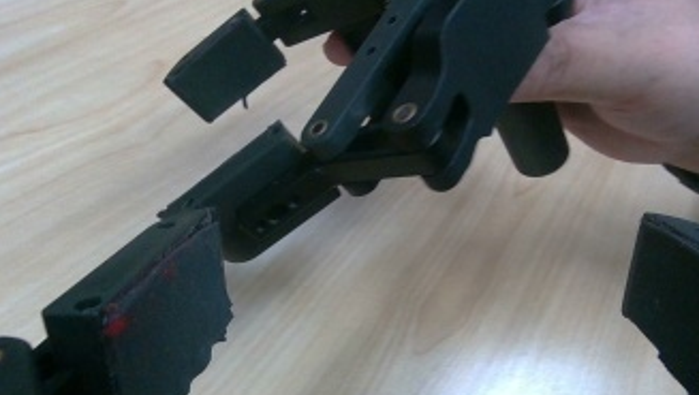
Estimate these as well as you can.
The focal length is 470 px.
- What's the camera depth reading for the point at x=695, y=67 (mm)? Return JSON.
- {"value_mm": 137}
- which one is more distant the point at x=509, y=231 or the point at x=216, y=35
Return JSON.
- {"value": "point at x=509, y=231"}
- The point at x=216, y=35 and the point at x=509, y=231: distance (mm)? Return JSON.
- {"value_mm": 185}
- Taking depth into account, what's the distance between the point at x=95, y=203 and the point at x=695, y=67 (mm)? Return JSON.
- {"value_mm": 249}
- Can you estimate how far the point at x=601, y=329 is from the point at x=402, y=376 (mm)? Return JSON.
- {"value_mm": 115}
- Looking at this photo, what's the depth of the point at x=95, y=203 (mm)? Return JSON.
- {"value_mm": 228}
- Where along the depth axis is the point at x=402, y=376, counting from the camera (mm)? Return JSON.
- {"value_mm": 201}
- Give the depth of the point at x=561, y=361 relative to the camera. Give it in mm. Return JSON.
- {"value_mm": 218}
